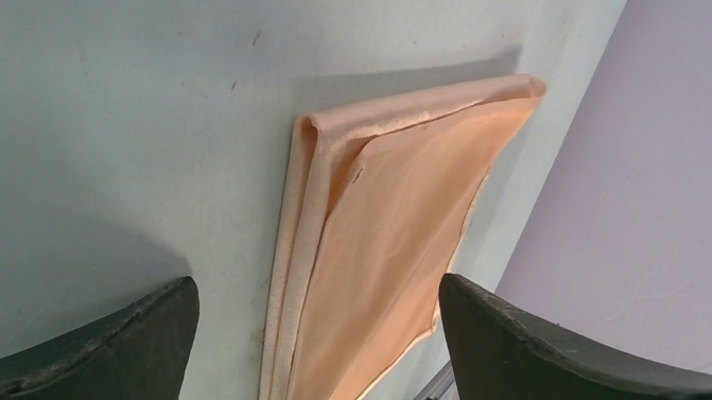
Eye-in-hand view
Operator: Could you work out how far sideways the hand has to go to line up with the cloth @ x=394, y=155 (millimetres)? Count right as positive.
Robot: 38
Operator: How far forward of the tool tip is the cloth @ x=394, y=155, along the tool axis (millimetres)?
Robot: 78
